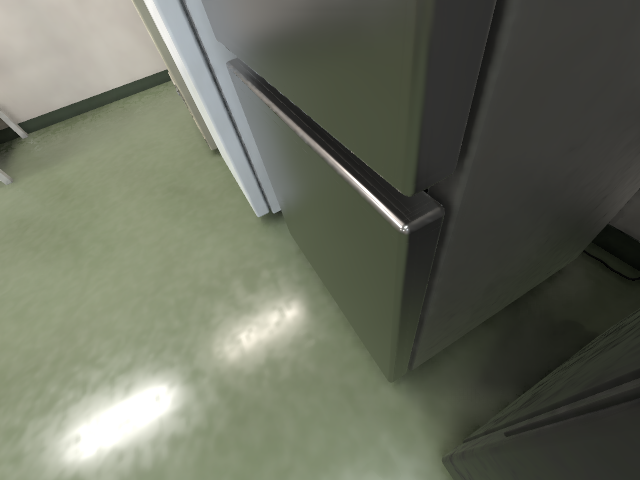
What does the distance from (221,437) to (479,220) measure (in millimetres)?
765

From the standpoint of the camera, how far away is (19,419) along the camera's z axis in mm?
823

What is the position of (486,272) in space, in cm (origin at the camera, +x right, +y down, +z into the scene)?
(26.4, 5.2, 46.1)

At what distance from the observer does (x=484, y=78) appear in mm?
186

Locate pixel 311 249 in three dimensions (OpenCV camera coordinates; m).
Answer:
(-0.022, 0.025, 0.767)

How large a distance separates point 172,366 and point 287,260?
0.47 meters

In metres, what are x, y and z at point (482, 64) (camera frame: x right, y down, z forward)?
(0.102, -0.111, 0.183)

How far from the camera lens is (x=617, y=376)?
0.693ft

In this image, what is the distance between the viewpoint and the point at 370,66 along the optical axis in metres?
0.19

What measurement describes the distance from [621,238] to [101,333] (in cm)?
158.5

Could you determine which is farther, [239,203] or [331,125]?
[239,203]

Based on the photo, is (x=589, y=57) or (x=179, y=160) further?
(x=179, y=160)

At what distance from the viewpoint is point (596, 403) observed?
0.554ft

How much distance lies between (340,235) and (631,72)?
0.34 meters

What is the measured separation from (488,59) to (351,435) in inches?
29.50

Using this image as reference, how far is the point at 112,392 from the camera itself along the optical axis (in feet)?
2.71

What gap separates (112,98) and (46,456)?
238.5cm

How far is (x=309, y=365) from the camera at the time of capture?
785 mm

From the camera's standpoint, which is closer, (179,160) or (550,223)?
(550,223)

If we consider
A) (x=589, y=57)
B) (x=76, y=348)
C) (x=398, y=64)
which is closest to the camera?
(x=398, y=64)

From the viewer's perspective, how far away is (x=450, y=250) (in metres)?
0.33

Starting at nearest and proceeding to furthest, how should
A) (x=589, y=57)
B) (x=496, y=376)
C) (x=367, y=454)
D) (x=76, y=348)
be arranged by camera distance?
1. (x=589, y=57)
2. (x=367, y=454)
3. (x=496, y=376)
4. (x=76, y=348)

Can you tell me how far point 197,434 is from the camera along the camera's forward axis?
0.72m
